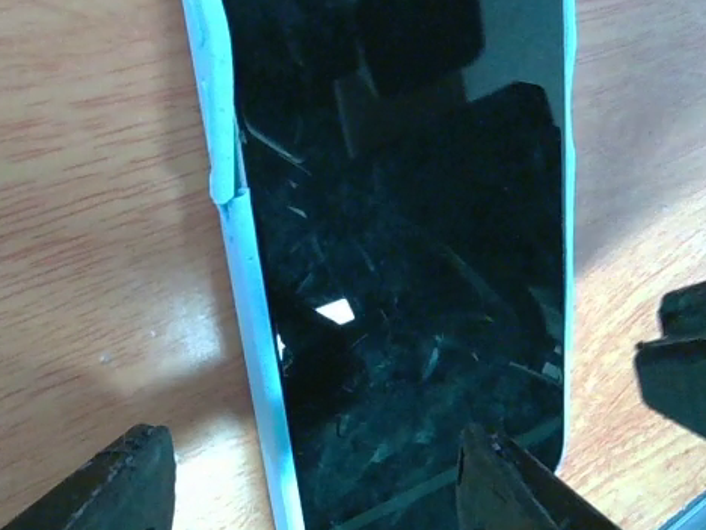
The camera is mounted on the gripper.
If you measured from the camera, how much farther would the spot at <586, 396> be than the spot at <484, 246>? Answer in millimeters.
51

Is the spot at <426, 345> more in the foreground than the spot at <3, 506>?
nope

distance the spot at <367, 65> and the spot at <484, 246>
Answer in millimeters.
45

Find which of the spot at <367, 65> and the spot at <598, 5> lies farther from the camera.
spot at <598, 5>

